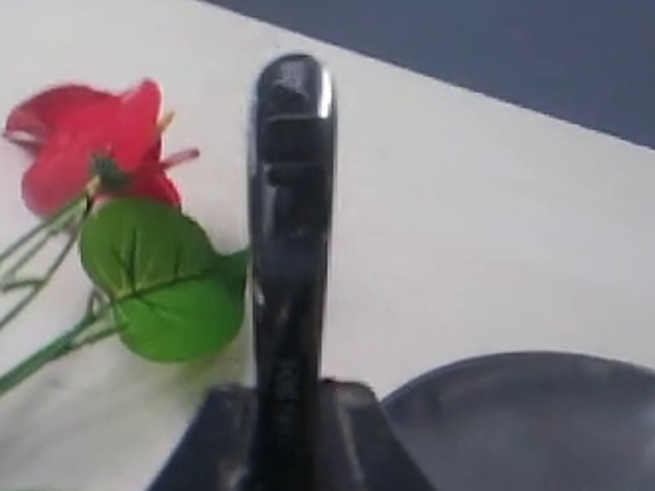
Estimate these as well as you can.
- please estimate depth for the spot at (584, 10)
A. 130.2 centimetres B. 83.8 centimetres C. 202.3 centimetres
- B
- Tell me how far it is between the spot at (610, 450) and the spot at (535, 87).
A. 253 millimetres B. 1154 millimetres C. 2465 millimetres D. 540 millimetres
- D
